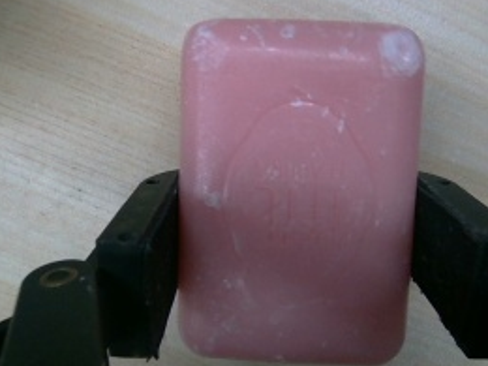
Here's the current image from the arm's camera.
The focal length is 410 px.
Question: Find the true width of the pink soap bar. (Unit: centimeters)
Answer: 4.6

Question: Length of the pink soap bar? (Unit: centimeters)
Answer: 6.8

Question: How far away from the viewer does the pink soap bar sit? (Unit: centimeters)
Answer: 7.6

